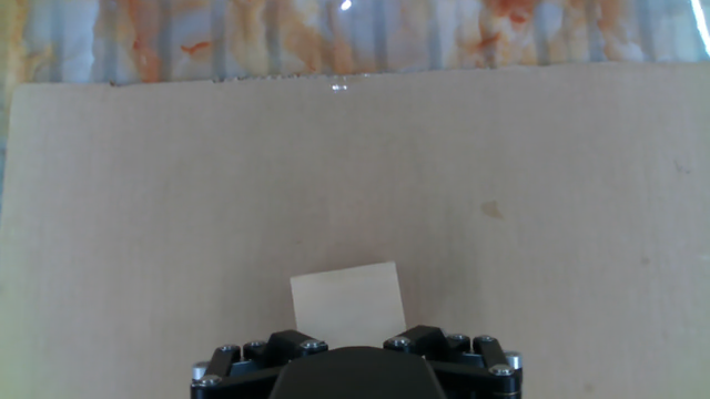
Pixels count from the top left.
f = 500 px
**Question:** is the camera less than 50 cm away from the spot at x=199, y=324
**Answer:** Yes.

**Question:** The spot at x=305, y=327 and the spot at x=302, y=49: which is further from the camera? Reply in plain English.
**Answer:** In terms of distance to the camera, between the spot at x=305, y=327 and the spot at x=302, y=49 the larger belongs to the spot at x=302, y=49.

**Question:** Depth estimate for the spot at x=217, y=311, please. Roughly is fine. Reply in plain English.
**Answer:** Measured from the camera, the spot at x=217, y=311 is 34 cm away.

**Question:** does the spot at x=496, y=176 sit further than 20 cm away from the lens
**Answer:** Yes.

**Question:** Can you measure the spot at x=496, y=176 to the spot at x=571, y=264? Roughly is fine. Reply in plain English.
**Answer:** From the spot at x=496, y=176 to the spot at x=571, y=264 it is 8 cm.

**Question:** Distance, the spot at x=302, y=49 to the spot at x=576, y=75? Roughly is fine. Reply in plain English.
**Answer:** The spot at x=302, y=49 and the spot at x=576, y=75 are 20 cm apart.

